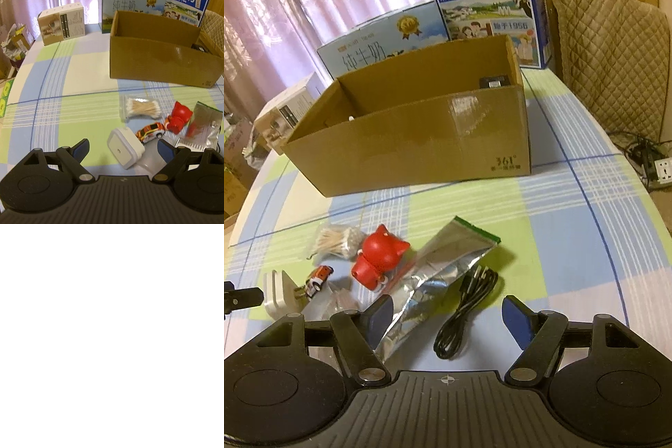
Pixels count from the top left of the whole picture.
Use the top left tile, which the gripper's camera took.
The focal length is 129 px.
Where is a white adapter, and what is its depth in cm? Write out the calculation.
Position in the image: (125, 151)
Endpoints: (111, 130), (137, 161)
Span in pixels = √((137 - 111)² + (161 - 130)²) = 40 px
Real span ≈ 6.3 cm
Distance from the camera = focal length × real span / span in pixels = 129 × 6.3 / 40 = 20.3 cm
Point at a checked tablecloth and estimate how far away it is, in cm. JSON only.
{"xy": [58, 107], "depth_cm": 27.7}
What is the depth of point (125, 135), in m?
0.19
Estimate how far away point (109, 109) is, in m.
0.29
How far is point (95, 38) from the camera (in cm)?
44.1
